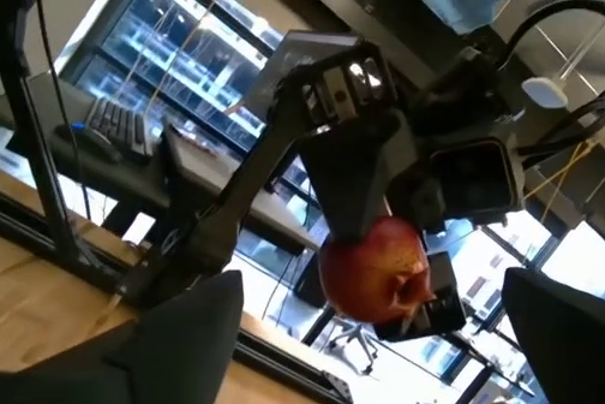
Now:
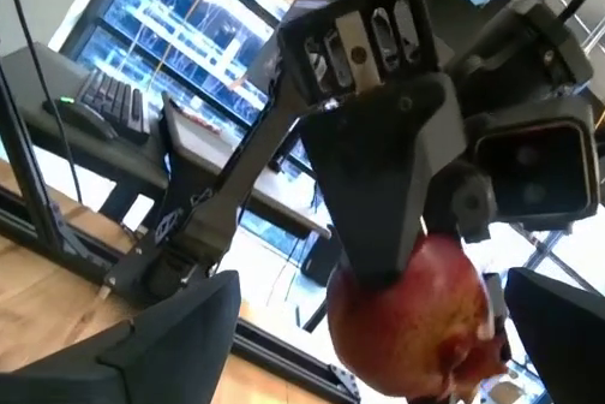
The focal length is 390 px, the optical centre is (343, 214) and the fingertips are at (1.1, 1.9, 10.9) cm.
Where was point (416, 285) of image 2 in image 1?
[374, 244]
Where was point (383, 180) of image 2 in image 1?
[355, 180]
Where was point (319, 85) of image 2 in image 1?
[312, 118]
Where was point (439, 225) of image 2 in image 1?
[398, 213]
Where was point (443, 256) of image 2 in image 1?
[393, 228]
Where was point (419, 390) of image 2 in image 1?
[377, 313]
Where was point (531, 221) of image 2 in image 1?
[476, 216]
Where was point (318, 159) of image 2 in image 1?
[317, 168]
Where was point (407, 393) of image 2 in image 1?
[370, 316]
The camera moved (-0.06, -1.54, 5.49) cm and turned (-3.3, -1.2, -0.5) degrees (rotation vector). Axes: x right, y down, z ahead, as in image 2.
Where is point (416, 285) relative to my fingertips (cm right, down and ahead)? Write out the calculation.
Match in image 1: (374, 244)
Lens distortion: small
Without the rotation = (374, 244) rotated by (3.3, 1.2, 0.5) degrees = (382, 222)
Parallax in y = 222 - 285 = -63 px
Pixels from centre = 222 - 214 = 8 px
Depth = (focal length * move down - pixels from centre * move ahead) / parallax = (390 * (-1.54) - 8 * 5.49) / (-63) = (-600.6 - 43.92) / (-63) = -644.52 / (-63) = 10.2 cm
Right of the camera = (x - centre x) * depth / focal length = (416 - 343) * 10.2 / 390 = 1.9 cm
Down from the camera = (y - centre y) * depth / focal length = (285 - 214) * 10.2 / 390 = 1.9 cm
From the fingertips = (right, down, depth) - fingertips = (1.9, 1.9, 10.2) - (1.1, 1.9, 10.9) = (0.8, 0.0, -0.7) cm
Between the fingers? yes
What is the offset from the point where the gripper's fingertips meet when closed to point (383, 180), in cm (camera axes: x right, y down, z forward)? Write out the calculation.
Match in image 1: (355, 180)
Lens distortion: small
Without the rotation = (355, 180) rotated by (3.3, 1.2, 0.5) degrees = (364, 157)
Parallax in y = 157 - 180 = -23 px
Pixels from centre = 157 - 214 = -57 px
Depth = (focal length * move down - pixels from centre * move ahead) / parallax = (390 * (-1.54) - (-57) * 5.49) / (-23) = (-600.6 - (-312.93)) / (-23) = -287.67 / (-23) = 12.5 cm
Right of the camera = (x - centre x) * depth / focal length = (383 - 343) * 12.5 / 390 = 1.3 cm
Down from the camera = (y - centre y) * depth / focal length = (180 - 214) * 12.5 / 390 = -1.1 cm
From the fingertips = (right, down, depth) - fingertips = (1.3, -1.1, 12.5) - (1.1, 1.9, 10.9) = (0.2, -3.0, 1.6) cm
Between the fingers? no
